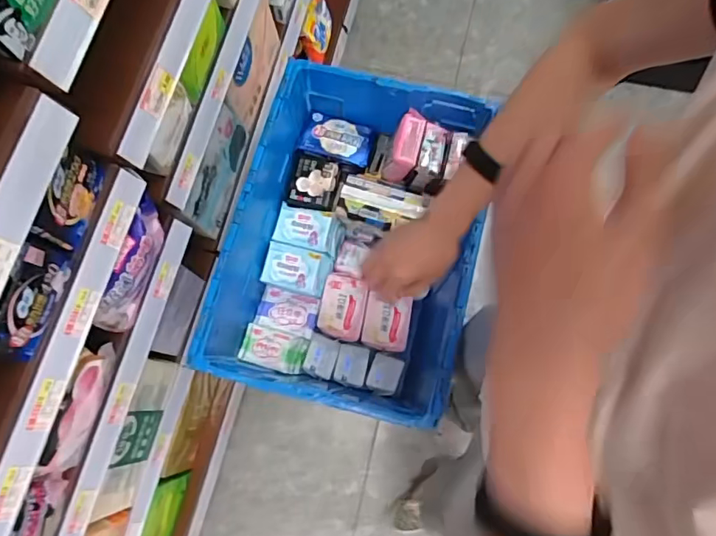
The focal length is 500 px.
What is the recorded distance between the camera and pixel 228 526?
1415 mm

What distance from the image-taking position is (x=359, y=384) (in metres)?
1.00

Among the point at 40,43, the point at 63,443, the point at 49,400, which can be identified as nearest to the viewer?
the point at 40,43

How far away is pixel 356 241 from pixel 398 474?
2.549ft

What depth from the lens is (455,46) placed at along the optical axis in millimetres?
1783

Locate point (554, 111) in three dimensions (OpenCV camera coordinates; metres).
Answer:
(0.192, -0.153, 0.493)

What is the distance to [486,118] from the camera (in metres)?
0.91

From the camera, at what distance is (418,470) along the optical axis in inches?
57.88

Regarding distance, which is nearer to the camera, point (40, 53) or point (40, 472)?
point (40, 53)

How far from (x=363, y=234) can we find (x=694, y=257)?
784 mm

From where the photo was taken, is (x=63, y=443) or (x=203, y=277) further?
(x=203, y=277)

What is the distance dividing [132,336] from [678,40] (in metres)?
0.80

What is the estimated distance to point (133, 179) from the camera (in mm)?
687

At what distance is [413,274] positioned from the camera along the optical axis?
62.2 cm

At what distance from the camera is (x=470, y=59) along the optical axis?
1660 mm

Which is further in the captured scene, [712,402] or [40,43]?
[40,43]

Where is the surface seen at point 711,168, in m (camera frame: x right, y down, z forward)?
(0.207, -0.059, 0.296)

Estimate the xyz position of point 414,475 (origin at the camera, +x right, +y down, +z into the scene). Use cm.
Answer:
(16.5, 60.4, 146.2)

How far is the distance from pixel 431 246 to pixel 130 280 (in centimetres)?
44.4

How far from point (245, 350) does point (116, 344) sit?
0.762ft

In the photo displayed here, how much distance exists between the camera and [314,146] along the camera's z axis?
101.2 centimetres

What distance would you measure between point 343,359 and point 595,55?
719 mm

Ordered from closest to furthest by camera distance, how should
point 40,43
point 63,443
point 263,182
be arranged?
point 40,43 → point 63,443 → point 263,182
